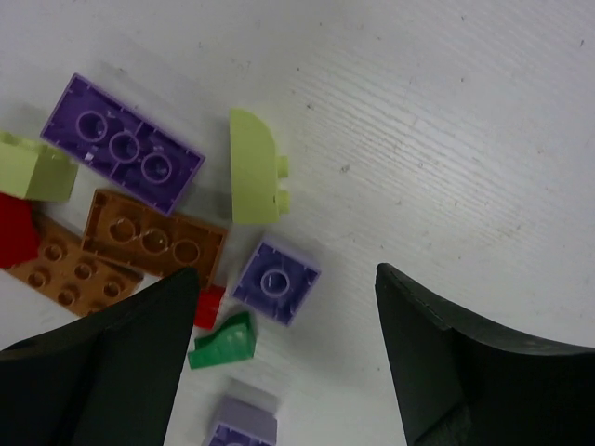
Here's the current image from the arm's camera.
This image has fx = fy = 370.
Should someone who says the green brick at <35, 171> appears left of the gripper in the wrist camera view be corrected? -> No.
If x increases rightward in the image, is the image x of the thin green lego at <258, 200> minus the image x of the green brick at <35, 171> negative or positive? -> Positive.
